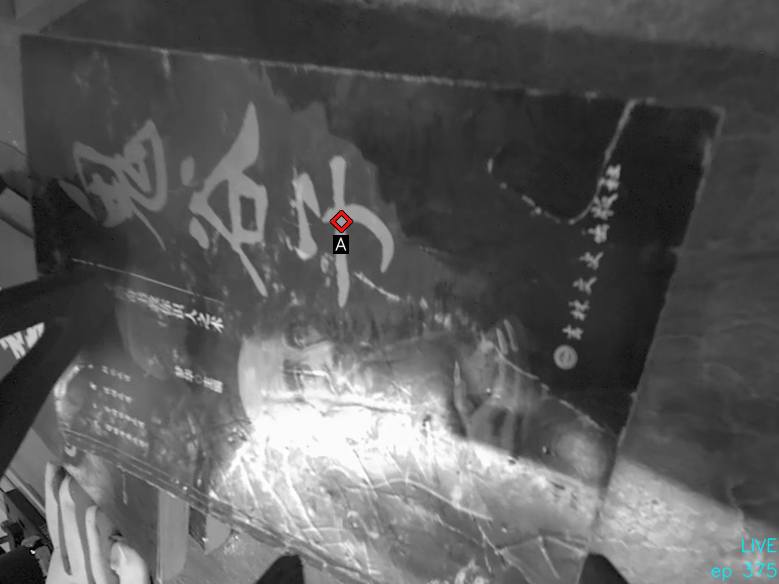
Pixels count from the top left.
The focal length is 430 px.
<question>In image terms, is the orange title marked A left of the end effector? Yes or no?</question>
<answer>yes</answer>
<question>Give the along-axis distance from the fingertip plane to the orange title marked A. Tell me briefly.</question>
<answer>I'd say 58 millimeters.</answer>
